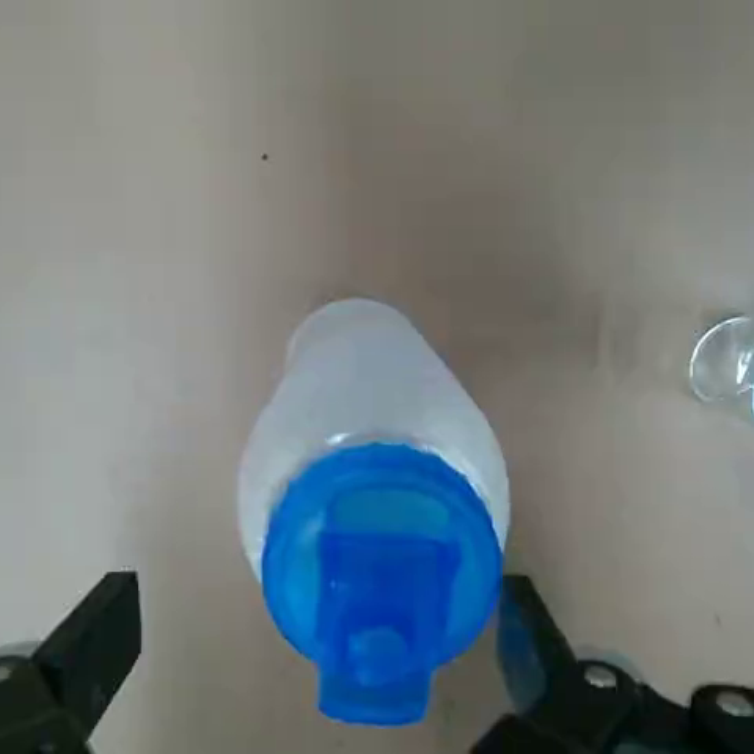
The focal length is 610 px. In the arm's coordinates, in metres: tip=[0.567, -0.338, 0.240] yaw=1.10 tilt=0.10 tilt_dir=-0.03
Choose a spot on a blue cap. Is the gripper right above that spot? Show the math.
Blue cap: at (380, 564)
Going straight down, the gripper lands at: (322, 583)
Offset right in the picture: about 0.013 m
Offset up in the picture: about 0.020 m
Picture right, in the arm's axes = (cos(yaw), sin(yaw)) = (cos(1.10), sin(1.10)) = (0.454, 0.891)
Picture up, in the arm's axes = (-sin(yaw), cos(yaw)) = (-0.891, 0.454)
Move = offset right * picture right + offset up * picture up = 0.013 * (0.454, 0.891) + 0.020 * (-0.891, 0.454) = (-0.012, 0.021) m
Target = tip + move = (0.567, -0.338) + (-0.012, 0.021) = (0.555, -0.317) m
Distance to move = sqrt((-0.012)^2 + 0.021^2) = 0.024 m
Lined up (within 0.02 m)? 0.024 >= 0.02, so no
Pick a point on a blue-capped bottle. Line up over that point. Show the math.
Blue-capped bottle: at (374, 486)
Going straight down, the gripper lands at: (322, 583)
Offset right in the picture: about 0.012 m
Offset up in the picture: about 0.034 m
Picture right, in the arm's axes = (cos(yaw), sin(yaw)) = (cos(1.10), sin(1.10)) = (0.454, 0.891)
Picture up, in the arm's axes = (-sin(yaw), cos(yaw)) = (-0.891, 0.454)
Move = offset right * picture right + offset up * picture up = 0.012 * (0.454, 0.891) + 0.034 * (-0.891, 0.454) = (-0.025, 0.026) m
Target = tip + move = (0.567, -0.338) + (-0.025, 0.026) = (0.542, -0.312) m
Distance to move = sqrt((-0.025)^2 + 0.026^2) = 0.036 m
Lined up before the move (within 0.02 m)? 0.036 >= 0.02, so no
